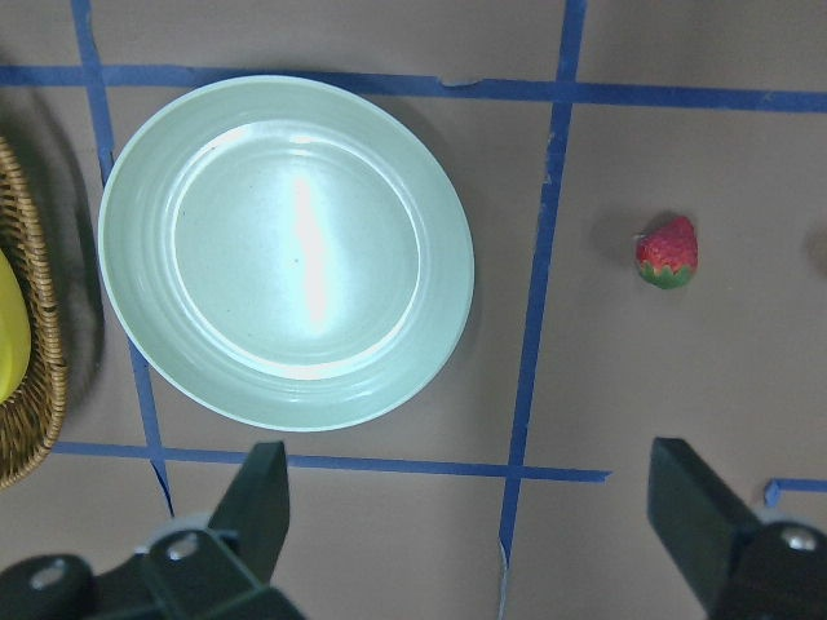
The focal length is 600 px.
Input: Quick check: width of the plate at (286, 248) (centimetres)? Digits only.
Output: 19.5
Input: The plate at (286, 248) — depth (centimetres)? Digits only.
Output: 33.2
